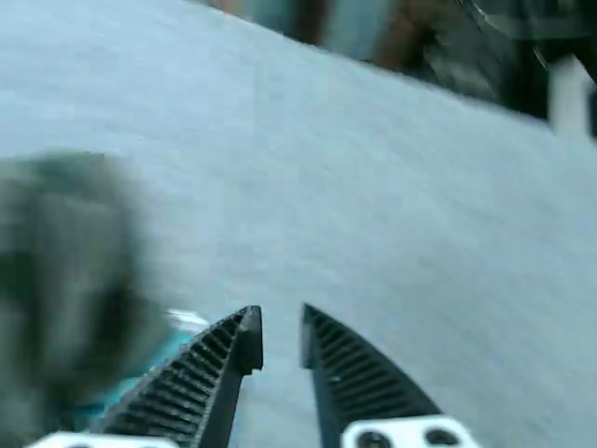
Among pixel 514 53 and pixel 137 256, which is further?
pixel 514 53

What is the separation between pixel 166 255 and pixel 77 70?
14.7 cm

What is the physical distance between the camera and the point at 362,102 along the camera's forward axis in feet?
1.032

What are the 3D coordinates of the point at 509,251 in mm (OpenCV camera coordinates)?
(155, 23, 299)

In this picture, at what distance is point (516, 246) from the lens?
11.84 inches

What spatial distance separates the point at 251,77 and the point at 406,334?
0.209 m

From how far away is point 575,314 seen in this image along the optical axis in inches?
11.55

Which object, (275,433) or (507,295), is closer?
(275,433)

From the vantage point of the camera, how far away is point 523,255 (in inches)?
11.80

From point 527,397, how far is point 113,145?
0.320 metres

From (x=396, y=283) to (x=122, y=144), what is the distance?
0.683 feet

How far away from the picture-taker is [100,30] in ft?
1.012

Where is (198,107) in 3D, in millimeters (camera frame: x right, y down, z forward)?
(-64, -79, 301)

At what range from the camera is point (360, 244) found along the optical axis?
29.0cm

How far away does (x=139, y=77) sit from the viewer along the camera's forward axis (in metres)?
0.302

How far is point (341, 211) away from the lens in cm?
29.4
